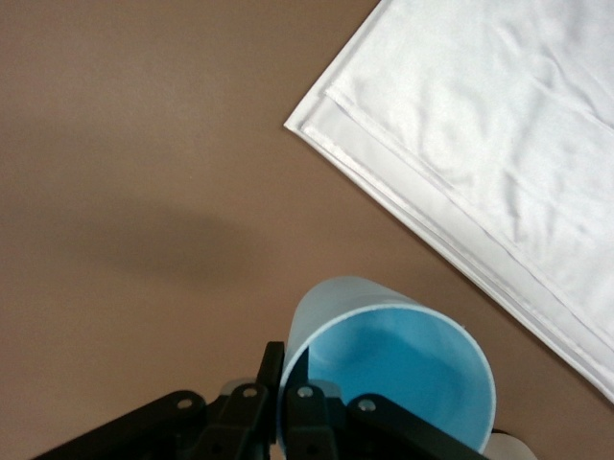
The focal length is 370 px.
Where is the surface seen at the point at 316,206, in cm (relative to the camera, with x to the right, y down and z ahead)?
(0.6, -2.6, 34.7)

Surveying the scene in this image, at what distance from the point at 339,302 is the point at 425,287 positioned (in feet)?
0.816

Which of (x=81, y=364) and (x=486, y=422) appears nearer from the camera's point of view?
(x=486, y=422)

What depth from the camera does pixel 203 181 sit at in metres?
0.332

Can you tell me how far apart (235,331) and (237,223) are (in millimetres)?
109

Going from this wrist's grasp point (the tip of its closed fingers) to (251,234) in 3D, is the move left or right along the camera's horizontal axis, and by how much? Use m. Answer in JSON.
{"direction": "left", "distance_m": 0.044}

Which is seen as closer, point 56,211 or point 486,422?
point 486,422

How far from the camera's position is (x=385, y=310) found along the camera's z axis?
218 millimetres

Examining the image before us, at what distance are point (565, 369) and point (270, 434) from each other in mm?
416

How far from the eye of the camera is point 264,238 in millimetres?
348

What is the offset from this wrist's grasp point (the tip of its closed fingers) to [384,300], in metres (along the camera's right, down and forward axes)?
(0.038, -0.038, -0.026)

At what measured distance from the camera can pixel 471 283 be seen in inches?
14.73

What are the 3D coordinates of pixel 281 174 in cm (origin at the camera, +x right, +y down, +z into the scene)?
(-2.6, -5.4, 33.9)

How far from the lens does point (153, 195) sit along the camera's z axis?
32.9 centimetres

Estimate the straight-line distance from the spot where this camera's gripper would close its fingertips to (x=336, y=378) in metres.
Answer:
0.054

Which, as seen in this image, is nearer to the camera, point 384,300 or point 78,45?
point 384,300

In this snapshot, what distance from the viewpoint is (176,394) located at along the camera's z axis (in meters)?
0.113

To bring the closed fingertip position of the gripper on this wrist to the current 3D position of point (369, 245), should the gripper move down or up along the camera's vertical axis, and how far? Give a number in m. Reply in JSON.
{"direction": "up", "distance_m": 0.051}

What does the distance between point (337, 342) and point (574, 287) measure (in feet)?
0.990

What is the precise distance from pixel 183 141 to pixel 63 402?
291mm

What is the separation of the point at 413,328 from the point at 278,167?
0.197 metres

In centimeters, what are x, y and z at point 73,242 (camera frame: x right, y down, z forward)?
(-21.3, 0.8, 33.2)

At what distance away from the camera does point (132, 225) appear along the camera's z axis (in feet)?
1.090

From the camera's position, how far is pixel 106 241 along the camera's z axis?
333 millimetres

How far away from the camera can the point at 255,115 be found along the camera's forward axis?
1.075ft
